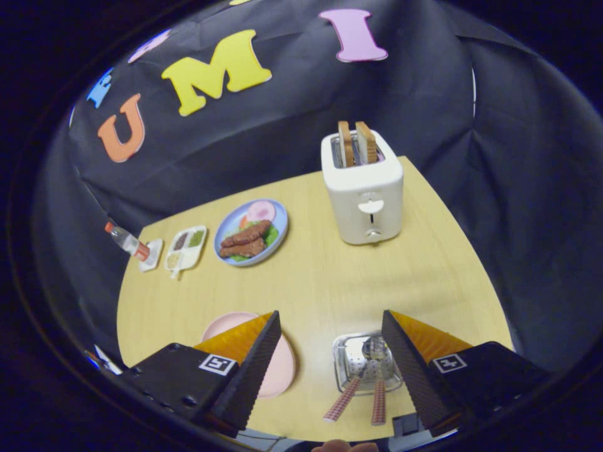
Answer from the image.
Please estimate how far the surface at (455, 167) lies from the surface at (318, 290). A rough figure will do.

71cm

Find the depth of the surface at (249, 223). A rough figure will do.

48cm

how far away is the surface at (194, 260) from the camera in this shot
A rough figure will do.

47cm

